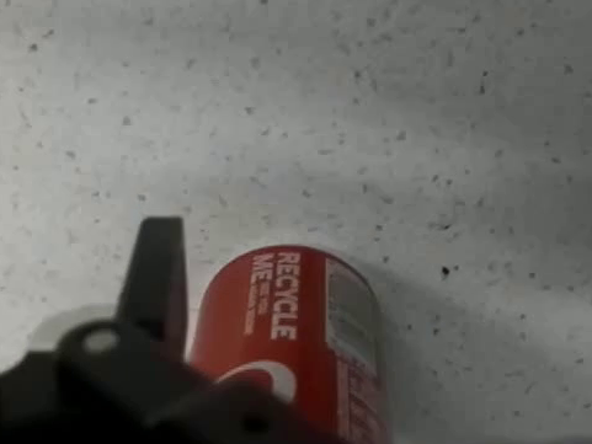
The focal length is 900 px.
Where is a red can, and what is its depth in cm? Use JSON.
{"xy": [288, 341], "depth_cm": 23.1}
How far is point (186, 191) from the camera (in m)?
0.270
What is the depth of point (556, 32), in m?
0.242
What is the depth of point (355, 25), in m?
0.244
